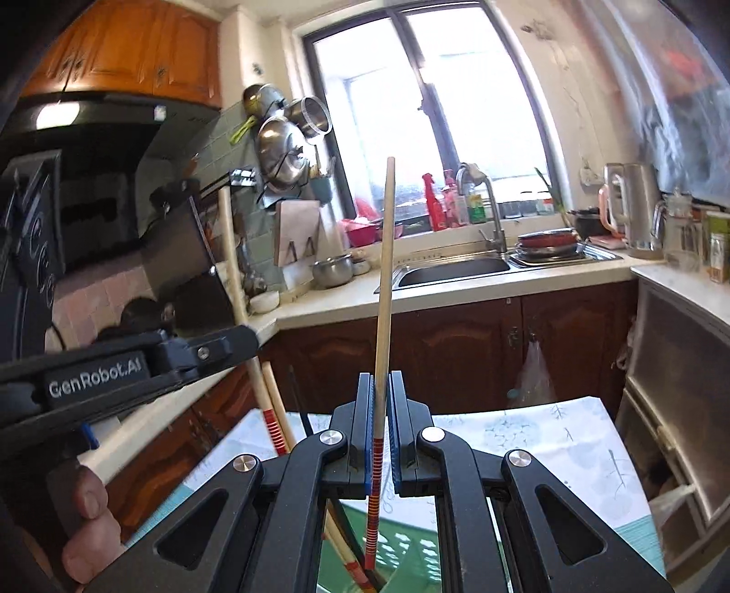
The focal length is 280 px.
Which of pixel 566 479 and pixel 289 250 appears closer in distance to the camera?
pixel 566 479

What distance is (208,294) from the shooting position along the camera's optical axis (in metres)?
0.767

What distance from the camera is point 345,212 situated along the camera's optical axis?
141.1cm

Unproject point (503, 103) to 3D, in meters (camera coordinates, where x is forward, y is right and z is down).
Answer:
(0.976, 0.620, -1.026)

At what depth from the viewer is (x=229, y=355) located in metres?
0.124

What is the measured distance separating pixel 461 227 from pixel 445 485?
3.993 feet

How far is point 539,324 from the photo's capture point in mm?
651

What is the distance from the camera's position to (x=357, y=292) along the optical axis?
0.917 metres

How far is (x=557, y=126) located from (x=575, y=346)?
965mm

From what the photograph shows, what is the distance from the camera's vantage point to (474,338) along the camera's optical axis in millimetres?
709

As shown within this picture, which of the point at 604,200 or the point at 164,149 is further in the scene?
the point at 164,149

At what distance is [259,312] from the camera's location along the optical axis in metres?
0.961

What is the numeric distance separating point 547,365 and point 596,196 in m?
0.844

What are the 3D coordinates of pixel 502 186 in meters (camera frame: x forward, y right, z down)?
(1.126, 0.592, -0.594)

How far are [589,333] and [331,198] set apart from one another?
1160mm

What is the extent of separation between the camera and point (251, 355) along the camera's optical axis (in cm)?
13.3

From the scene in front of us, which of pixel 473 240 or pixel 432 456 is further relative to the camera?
pixel 473 240
